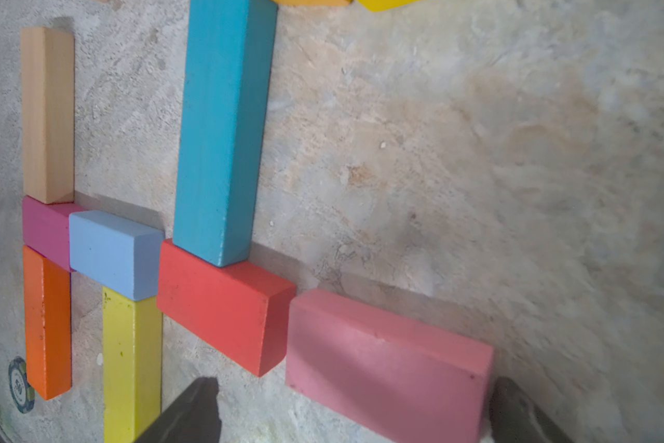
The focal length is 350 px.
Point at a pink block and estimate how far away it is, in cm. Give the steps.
Position in the image: (385, 381)
Edges: (286, 348), (484, 413)
Size in the image = √((484 − 286)² + (413 − 348)²) = 208 px
True size ≈ 6.0 cm
Distance from the camera = focal length × true size ÷ size in the image = 350 × 6.0 ÷ 208 = 10.1 cm
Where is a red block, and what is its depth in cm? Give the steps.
Position in the image: (218, 299)
Edges: (203, 340), (242, 262)
Size in the image = √((242 − 203)² + (340 − 262)²) = 87 px
True size ≈ 3.2 cm
Distance from the camera = focal length × true size ÷ size in the image = 350 × 3.2 ÷ 87 = 12.9 cm
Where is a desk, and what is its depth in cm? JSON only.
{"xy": [595, 186], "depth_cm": 8.3}
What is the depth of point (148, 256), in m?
0.162
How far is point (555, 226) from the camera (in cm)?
8.7
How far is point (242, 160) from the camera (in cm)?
12.6
